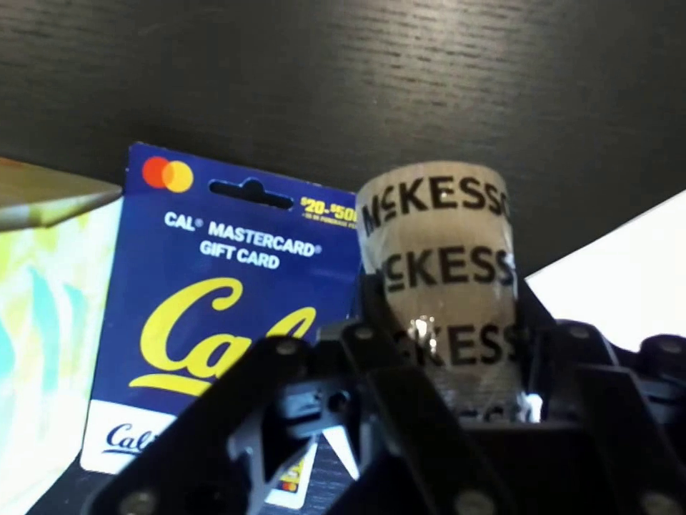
(1) When you look at this photo, can you tell me which of the two, the point at (389, 429) or the point at (598, 133), is positioned farther away from the camera that took it?
Solution: the point at (598, 133)
(2) Say how far the point at (236, 157) is from the point at (389, 429). Give it in centimeters. Round it.
Solution: around 15 centimeters
(3) Kindly provide the distance between the point at (118, 38) and the point at (389, 108). Give it in centimeters. Round it.
Solution: around 11 centimeters
(4) How far is the point at (236, 157) from where the picture was taken, in centimeters? Round it.
Solution: around 21 centimeters
(5) Is the point at (118, 38) further away from the camera than the point at (674, 464)? True or false?
Solution: true
(6) Tell me the distance between the point at (674, 464) and the point at (598, 133). Give it in centimeters. Round it.
Solution: around 16 centimeters
(7) Tell me the distance from the camera to the point at (389, 108). Give it in centimeters. Round it.
Solution: around 20 centimeters
